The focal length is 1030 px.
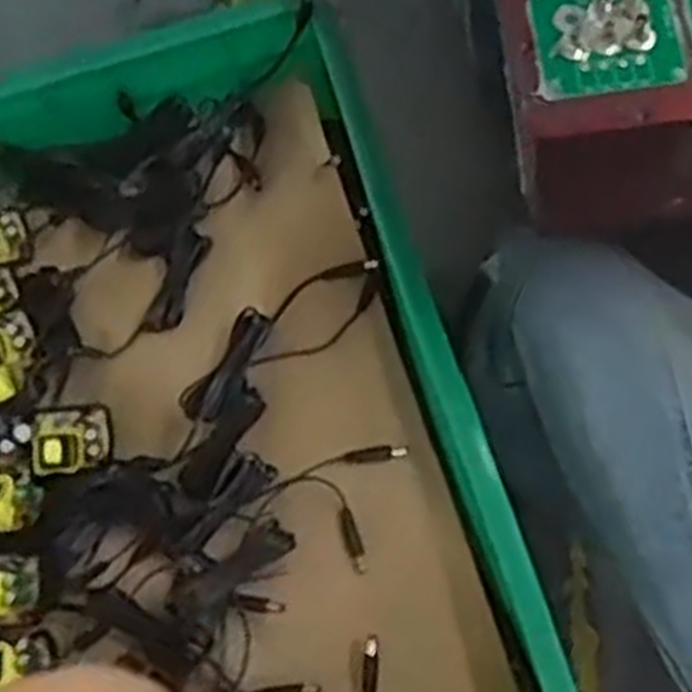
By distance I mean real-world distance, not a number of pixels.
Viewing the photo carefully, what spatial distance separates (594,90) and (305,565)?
0.344 meters

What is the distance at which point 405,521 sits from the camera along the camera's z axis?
25.70 inches

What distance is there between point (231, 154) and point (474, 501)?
1.015 feet

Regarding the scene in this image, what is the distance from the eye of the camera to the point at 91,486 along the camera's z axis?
2.269 ft

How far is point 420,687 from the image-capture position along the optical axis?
0.637 m

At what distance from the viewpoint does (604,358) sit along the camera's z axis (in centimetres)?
62.3

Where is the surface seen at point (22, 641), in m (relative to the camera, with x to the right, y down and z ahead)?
(-0.180, 0.166, 0.669)

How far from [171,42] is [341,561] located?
37.0 cm

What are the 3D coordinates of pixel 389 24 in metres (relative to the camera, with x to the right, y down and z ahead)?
(0.062, -0.460, 1.448)

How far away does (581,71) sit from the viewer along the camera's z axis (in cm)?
44.8

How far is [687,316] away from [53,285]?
433mm

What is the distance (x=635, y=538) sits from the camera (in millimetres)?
593

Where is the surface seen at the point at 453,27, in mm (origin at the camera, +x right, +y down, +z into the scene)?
(150, -448, 1410)

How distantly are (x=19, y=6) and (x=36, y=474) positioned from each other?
981mm

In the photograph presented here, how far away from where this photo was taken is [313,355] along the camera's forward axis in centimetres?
68.6

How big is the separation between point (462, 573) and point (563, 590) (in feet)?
1.596

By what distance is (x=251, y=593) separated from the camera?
647 millimetres

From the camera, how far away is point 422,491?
2.156 feet
